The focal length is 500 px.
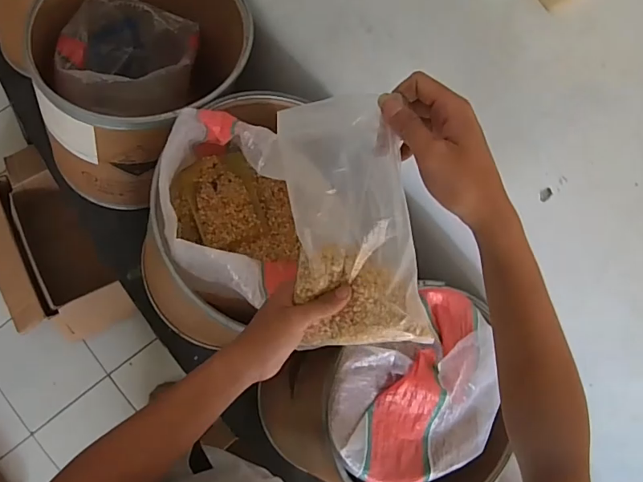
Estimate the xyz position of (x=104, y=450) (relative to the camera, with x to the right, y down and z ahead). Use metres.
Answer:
(-0.188, 0.182, 0.372)

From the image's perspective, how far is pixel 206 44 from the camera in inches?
37.26

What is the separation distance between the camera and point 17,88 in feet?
3.134

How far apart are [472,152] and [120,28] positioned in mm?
813

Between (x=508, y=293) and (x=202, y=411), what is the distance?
0.285 metres

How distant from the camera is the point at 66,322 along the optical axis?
1185 mm

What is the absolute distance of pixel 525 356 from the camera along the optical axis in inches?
14.11

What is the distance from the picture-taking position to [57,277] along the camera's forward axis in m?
1.090

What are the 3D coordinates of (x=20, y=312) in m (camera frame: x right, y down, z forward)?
(-0.801, 0.185, 1.131)

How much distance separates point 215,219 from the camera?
80.9 centimetres

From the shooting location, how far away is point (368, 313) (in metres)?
0.457

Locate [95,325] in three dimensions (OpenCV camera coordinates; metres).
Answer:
(-0.615, 0.225, 1.233)

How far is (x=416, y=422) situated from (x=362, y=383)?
11.0cm

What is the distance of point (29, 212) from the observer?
1103mm

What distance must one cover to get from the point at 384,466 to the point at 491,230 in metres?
0.451

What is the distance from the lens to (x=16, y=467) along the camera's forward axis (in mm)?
1107

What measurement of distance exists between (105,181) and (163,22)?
1.077 ft
